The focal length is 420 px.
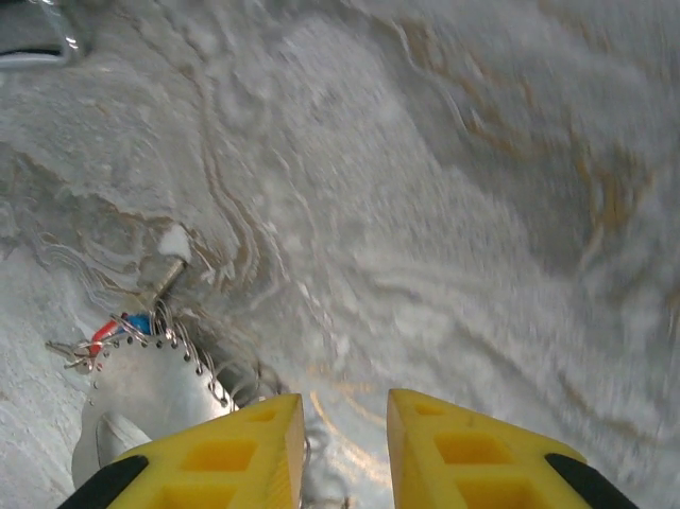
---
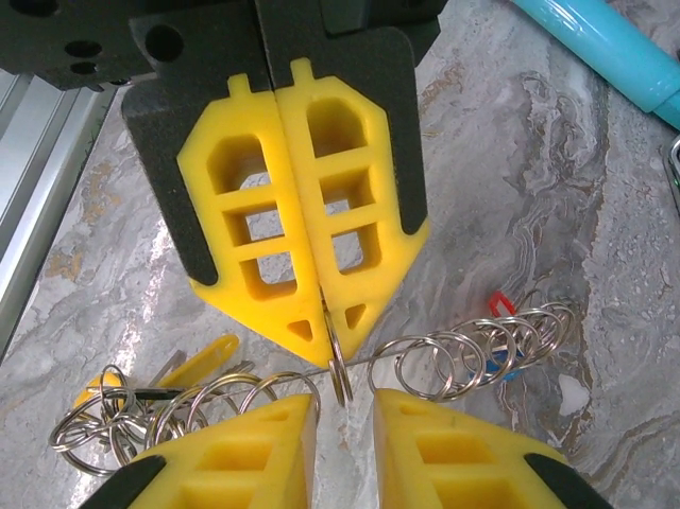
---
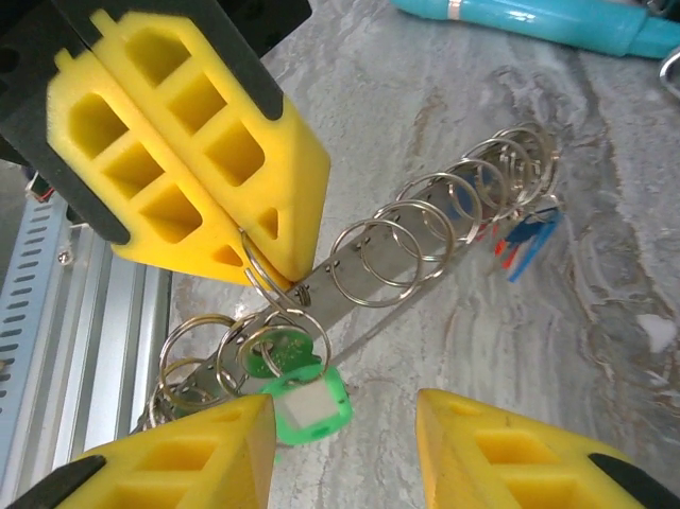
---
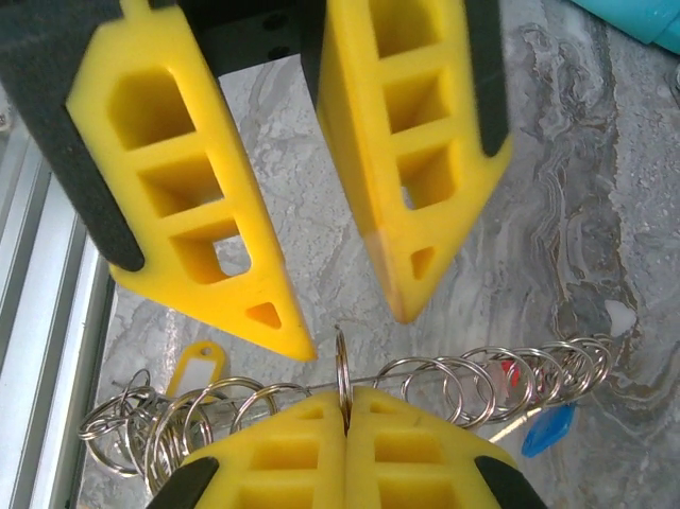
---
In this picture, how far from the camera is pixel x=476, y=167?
7 cm
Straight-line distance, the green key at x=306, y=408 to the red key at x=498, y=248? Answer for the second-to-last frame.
19 cm
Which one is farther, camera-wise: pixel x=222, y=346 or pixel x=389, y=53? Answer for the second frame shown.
pixel x=222, y=346
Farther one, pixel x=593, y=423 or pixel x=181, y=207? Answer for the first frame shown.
pixel x=181, y=207
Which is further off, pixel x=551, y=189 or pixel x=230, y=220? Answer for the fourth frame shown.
pixel x=551, y=189
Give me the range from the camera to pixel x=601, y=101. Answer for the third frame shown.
30 cm
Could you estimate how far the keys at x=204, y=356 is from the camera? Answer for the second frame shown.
21 cm
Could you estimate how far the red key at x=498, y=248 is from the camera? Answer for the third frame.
26 cm
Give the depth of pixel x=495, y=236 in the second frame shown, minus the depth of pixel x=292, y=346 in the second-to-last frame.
15 cm
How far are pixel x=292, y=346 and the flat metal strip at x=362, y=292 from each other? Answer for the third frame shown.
2 cm
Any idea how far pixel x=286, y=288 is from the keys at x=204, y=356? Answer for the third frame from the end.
14 cm
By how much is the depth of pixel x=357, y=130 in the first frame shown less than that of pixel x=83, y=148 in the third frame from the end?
6 cm
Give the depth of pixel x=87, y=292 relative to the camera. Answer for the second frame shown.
21 cm
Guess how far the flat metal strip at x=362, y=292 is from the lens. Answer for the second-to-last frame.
10 cm
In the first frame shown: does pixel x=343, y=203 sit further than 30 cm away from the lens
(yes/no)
no
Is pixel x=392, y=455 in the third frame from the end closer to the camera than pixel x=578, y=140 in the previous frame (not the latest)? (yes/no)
yes
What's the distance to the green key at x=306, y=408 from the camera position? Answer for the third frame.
11 cm
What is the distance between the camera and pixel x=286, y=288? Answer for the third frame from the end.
9 cm
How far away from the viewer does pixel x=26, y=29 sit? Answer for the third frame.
8 cm
